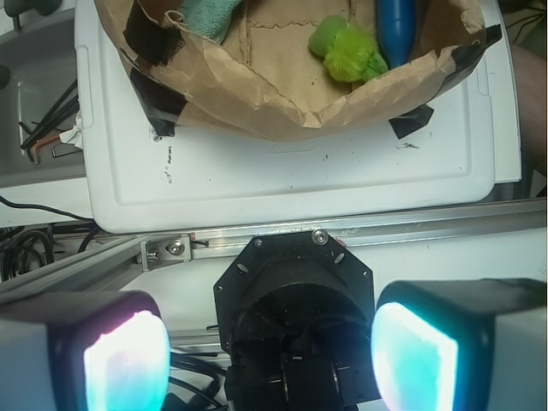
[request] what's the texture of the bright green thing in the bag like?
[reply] It looks fluffy or fuzzy, at least on its brighter part.
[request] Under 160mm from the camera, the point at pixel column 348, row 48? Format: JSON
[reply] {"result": false}
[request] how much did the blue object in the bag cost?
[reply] Can't tell from the photo.
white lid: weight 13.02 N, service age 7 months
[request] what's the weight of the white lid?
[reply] 13.02 N
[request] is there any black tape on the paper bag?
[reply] Yes, there are pieces of black tape on it.
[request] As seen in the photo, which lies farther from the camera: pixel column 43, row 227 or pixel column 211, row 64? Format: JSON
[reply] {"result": "pixel column 43, row 227"}
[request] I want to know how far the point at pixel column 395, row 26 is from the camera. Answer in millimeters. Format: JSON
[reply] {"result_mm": 230}
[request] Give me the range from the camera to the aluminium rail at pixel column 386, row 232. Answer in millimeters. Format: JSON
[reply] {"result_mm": 257}
